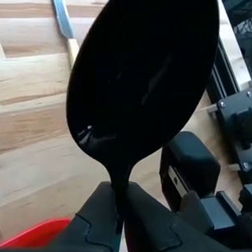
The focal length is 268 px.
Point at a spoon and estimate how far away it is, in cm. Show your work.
Location: (141, 82)
Edges: (76, 58), (191, 115)
Apparent span = sqrt((191 - 76)^2 + (115 - 58)^2) = 128 px
Physical span: about 4.7 cm
Depth = focal length * physical span / apparent span = 268 * 4.7 / 128 = 9.8 cm
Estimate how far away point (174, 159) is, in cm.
18.6
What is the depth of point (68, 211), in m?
0.272
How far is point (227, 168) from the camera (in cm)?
45.0
